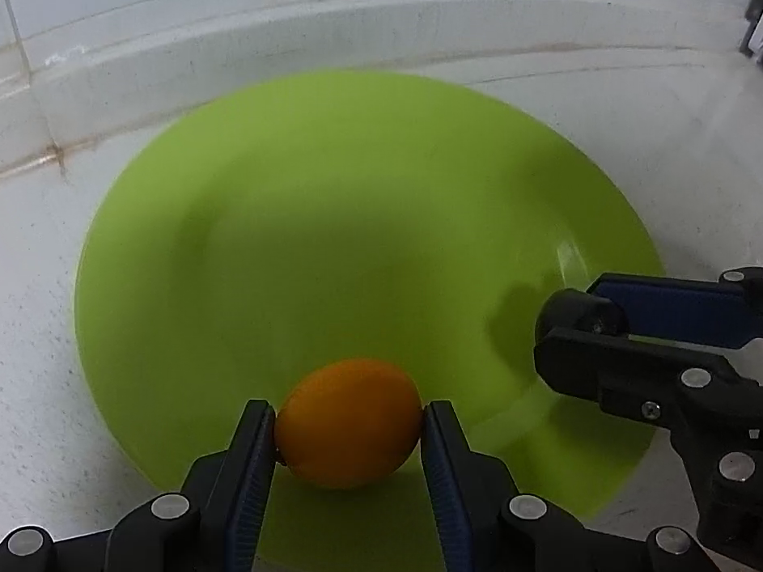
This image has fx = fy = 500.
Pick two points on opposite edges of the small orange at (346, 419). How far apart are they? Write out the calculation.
True span: about 2.9 cm
Endpoints: (329, 365), (368, 483)
Apparent span = sqrt((368 - 329)^2 + (483 - 365)^2) = 124 px
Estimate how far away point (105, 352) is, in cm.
13.7
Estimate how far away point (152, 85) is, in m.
0.22
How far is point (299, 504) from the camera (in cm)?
12.0
